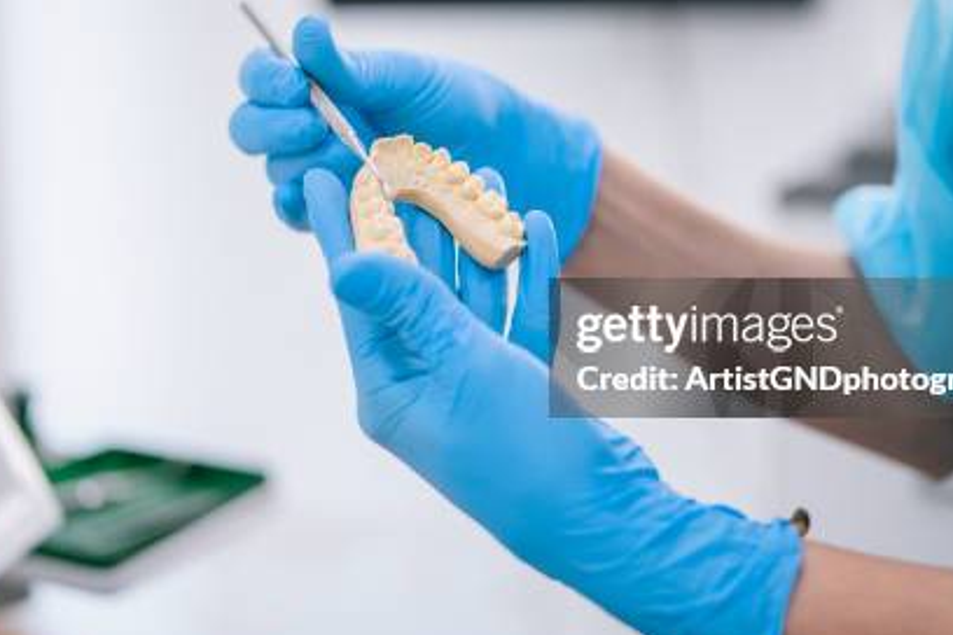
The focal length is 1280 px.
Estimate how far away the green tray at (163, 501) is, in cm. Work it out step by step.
Endpoints: (52, 463), (246, 495)
Real size ~ 14.9 cm
Size in the image = sqrt((246 - 52)**2 + (495 - 463)**2) = 197 px
Distance from the camera = focal length * real size / size in the image = 1280 * 14.9 / 197 = 96.8 cm
